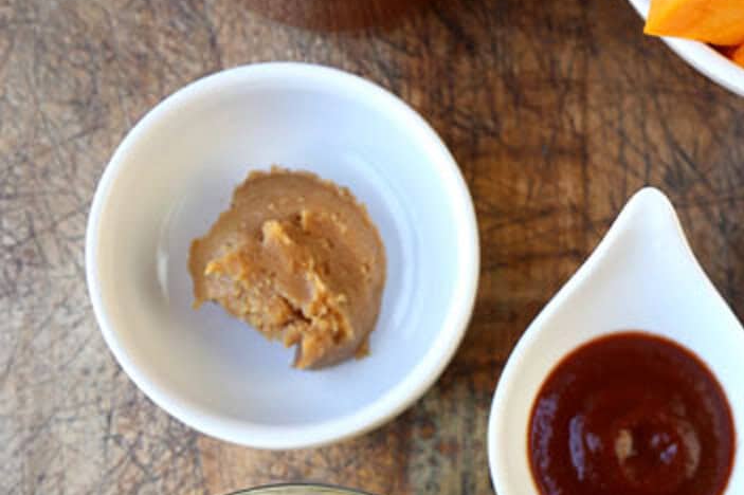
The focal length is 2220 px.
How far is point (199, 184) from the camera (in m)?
0.53
